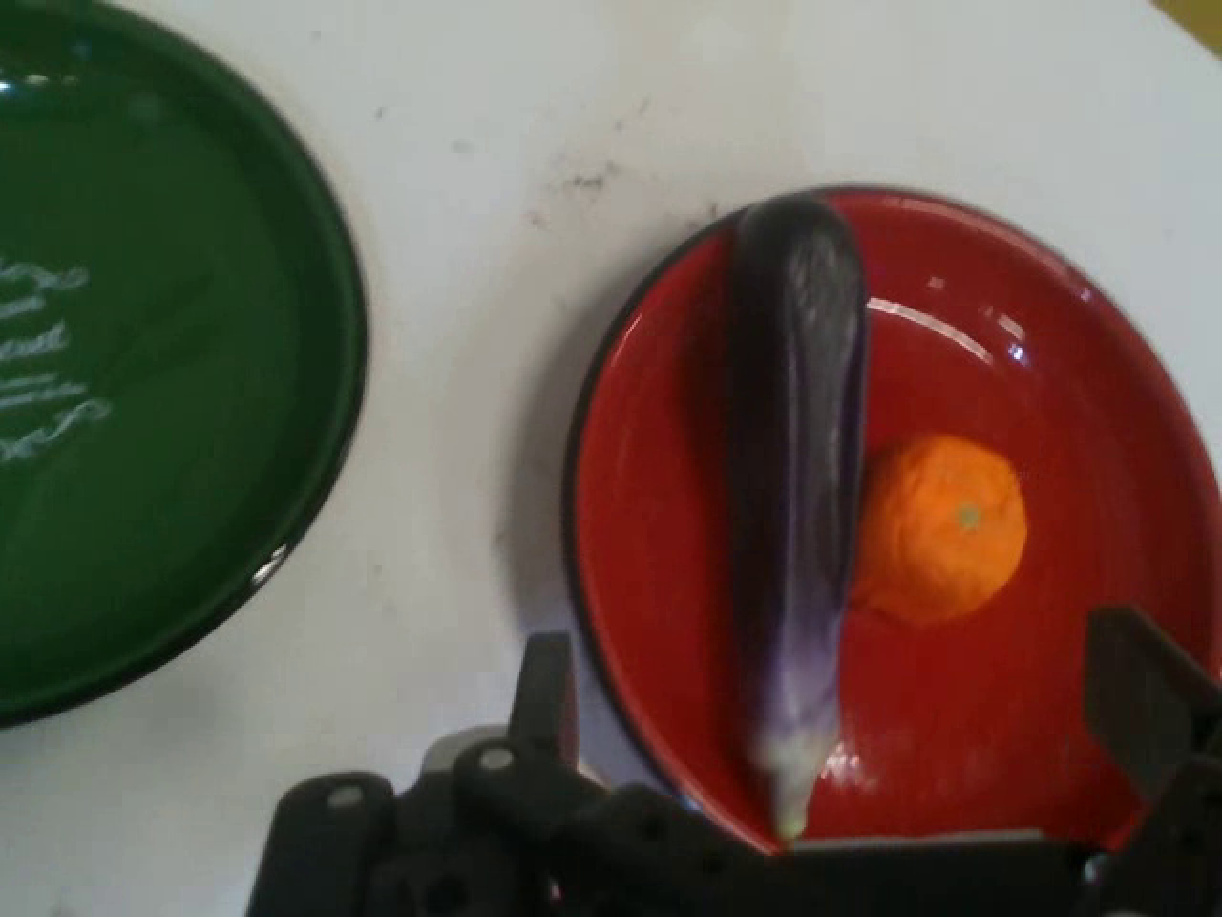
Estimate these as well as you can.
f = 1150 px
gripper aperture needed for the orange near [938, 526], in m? 0.052 m.
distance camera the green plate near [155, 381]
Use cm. 35.8 cm.
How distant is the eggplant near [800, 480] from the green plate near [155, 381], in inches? 8.0 in.
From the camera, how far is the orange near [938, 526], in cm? 37.3 cm.
